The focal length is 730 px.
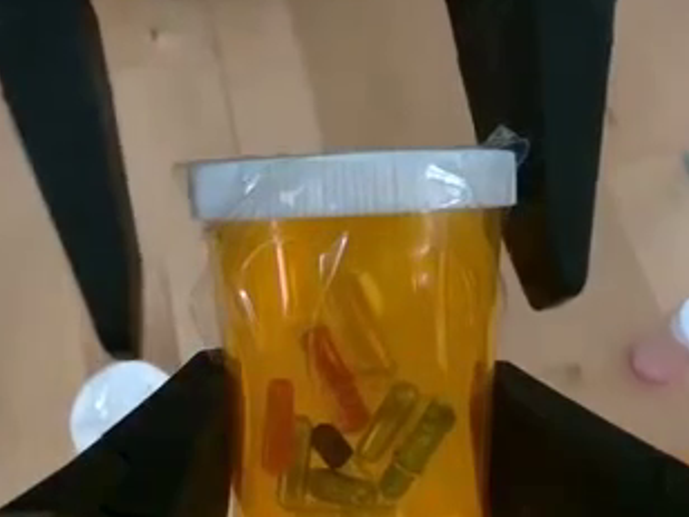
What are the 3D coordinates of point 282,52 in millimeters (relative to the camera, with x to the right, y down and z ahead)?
(-37, -120, 424)

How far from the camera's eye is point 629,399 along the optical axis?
13.53 inches

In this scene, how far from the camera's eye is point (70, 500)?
6.2 cm

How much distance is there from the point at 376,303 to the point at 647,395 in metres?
0.296

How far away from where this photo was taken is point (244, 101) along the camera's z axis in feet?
1.346

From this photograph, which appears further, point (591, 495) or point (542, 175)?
point (542, 175)

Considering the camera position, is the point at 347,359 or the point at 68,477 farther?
the point at 347,359

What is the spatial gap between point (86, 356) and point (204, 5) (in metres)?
0.224

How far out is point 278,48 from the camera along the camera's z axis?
0.424 meters

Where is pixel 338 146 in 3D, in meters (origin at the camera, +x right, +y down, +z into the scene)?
(-0.004, -0.061, 0.398)

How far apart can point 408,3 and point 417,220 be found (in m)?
0.379

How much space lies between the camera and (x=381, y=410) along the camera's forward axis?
8.9cm

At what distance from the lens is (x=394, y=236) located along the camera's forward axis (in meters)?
0.088

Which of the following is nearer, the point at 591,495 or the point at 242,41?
the point at 591,495

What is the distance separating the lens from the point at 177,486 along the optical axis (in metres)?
0.066

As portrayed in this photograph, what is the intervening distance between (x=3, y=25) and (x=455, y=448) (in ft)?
0.253

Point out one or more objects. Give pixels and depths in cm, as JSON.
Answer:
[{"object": "orange bottle", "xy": [356, 386], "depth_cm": 8.9}]

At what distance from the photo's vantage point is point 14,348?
35.4 cm
